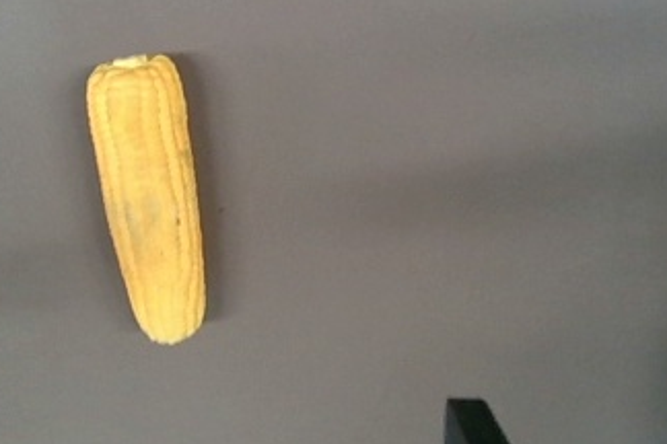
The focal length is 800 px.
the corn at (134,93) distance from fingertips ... 24.7 centimetres
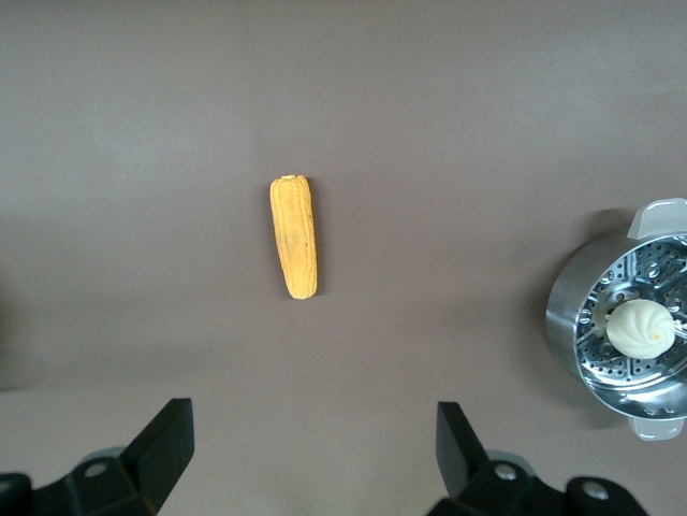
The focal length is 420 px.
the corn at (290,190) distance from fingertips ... 37.0 centimetres
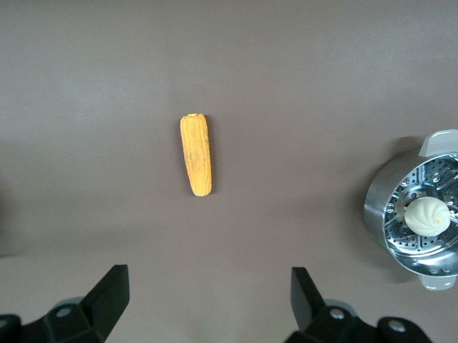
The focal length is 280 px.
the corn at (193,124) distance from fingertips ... 37.0 centimetres
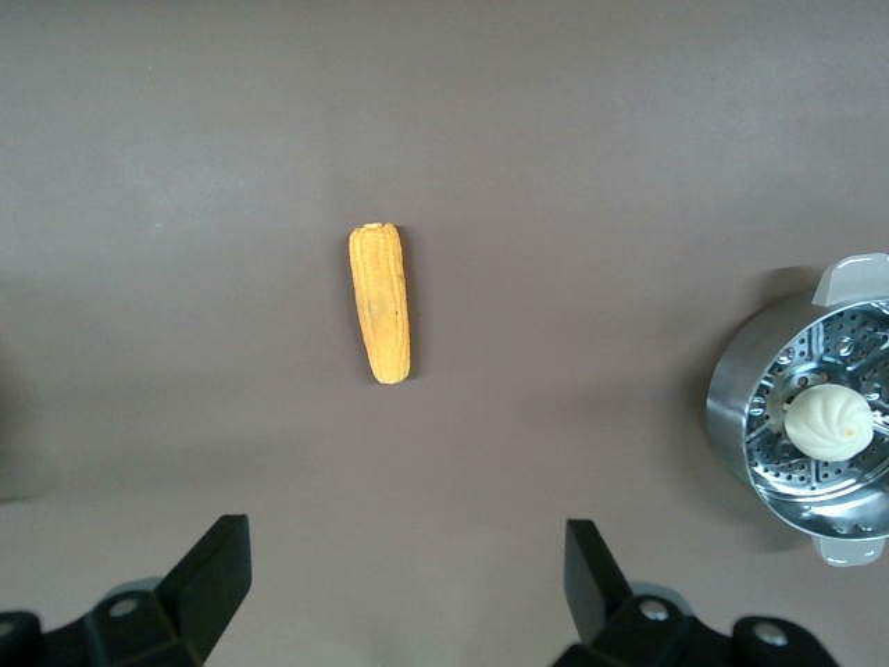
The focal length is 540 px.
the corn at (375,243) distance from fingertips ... 37.0 centimetres
